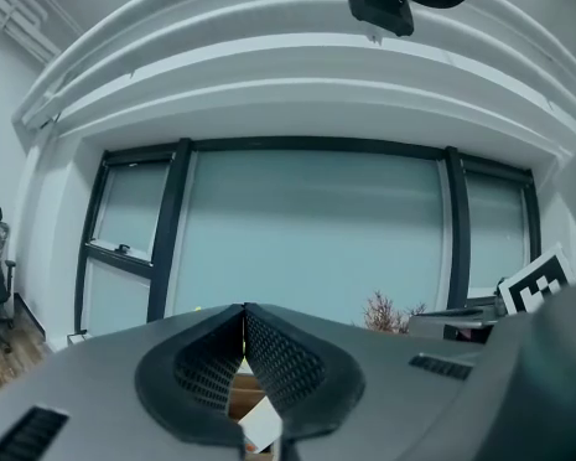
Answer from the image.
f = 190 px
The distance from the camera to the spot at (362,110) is 76.3 cm.
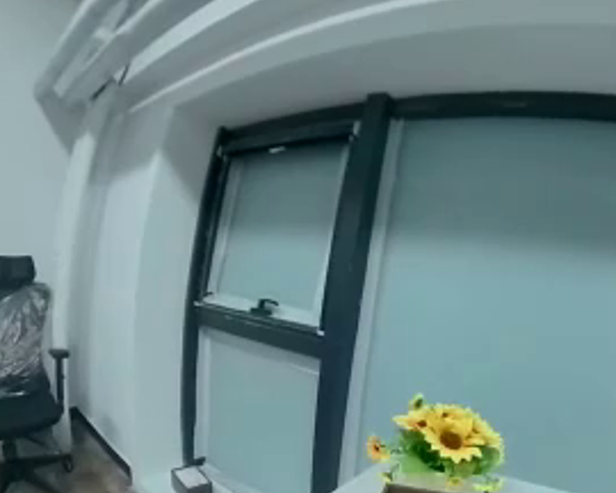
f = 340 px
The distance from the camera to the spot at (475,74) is 92.7 cm.
